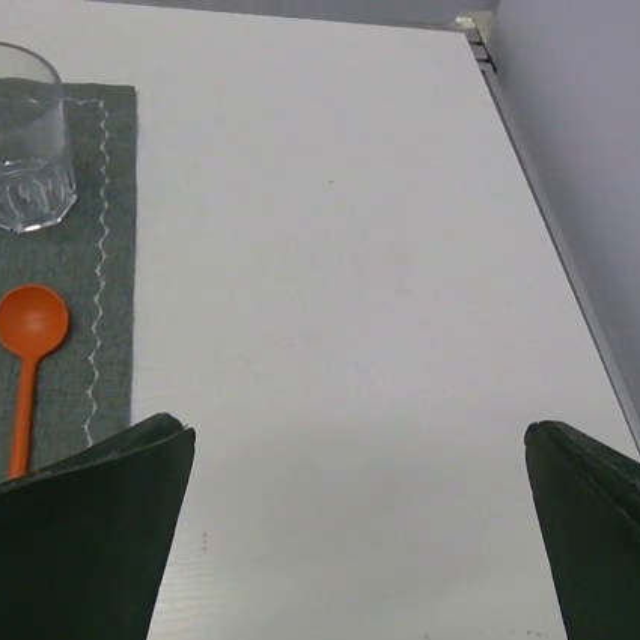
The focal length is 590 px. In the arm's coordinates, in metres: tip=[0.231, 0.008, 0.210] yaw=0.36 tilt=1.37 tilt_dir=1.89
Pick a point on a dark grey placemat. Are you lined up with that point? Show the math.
Dark grey placemat: at (85, 256)
Going straight down, the gripper lands at: (282, 564)
Error right in the image ≈ -0.145 m
Error up in the image ≈ 0.190 m
Image right, in the arm's axes = (cos(yaw), sin(yaw)) = (cos(0.36), sin(0.36)) = (0.936, 0.352)
Image up, in the arm's axes = (-sin(yaw), cos(yaw)) = (-0.352, 0.936)
Move = error right * image right + error up * image up = -0.145 * (0.936, 0.352) + 0.190 * (-0.352, 0.936) = (-0.203, 0.127) m
Goal = tip + move = (0.231, 0.008) + (-0.203, 0.127) = (0.028, 0.135) m
Length of the move = sqrt((-0.203)^2 + 0.127^2) = 0.239 m
Lined up (within 0.02 m)? 0.239 >= 0.02, so no
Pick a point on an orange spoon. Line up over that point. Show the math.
Orange spoon: at (30, 312)
Going straight down, the gripper lands at: (282, 564)
Error right in the image ≈ -0.163 m
Error up in the image ≈ 0.137 m
Image right, in the arm's axes = (cos(yaw), sin(yaw)) = (cos(0.36), sin(0.36)) = (0.936, 0.352)
Image up, in the arm's axes = (-sin(yaw), cos(yaw)) = (-0.352, 0.936)
Move = error right * image right + error up * image up = -0.163 * (0.936, 0.352) + 0.137 * (-0.352, 0.936) = (-0.201, 0.071) m
Goal = tip + move = (0.231, 0.008) + (-0.201, 0.071) = (0.030, 0.079) m
Length of the move = sqrt((-0.201)^2 + 0.071^2) = 0.213 m
Lined up already (within 0.02 m)? 0.213 >= 0.02, so no
